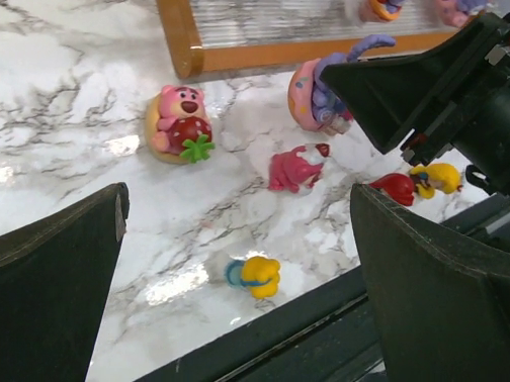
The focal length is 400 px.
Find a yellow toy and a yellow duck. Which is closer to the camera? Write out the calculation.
Yellow toy: at (257, 274), depth ≈ 30.0 cm
Yellow duck: at (439, 177), depth ≈ 44.5 cm
Compare the depths: 30.0 < 44.5
Answer: yellow toy
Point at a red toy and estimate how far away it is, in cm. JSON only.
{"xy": [396, 188], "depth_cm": 40.5}
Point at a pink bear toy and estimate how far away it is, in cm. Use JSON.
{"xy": [181, 124], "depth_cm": 29.2}
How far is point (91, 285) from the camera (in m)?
0.117
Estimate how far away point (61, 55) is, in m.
0.303
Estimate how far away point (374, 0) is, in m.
0.412
